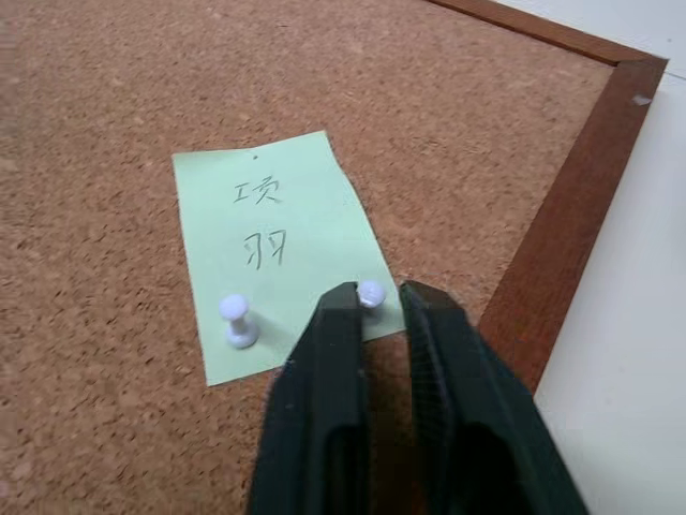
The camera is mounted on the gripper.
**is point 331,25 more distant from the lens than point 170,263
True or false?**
true

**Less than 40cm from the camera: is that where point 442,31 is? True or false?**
true

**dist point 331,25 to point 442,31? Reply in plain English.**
In the real scene, point 331,25 and point 442,31 are separated by 5.1cm, point to point.

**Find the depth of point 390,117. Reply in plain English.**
Looking through the camera, point 390,117 is about 15.2cm away.

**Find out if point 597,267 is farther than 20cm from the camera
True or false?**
false

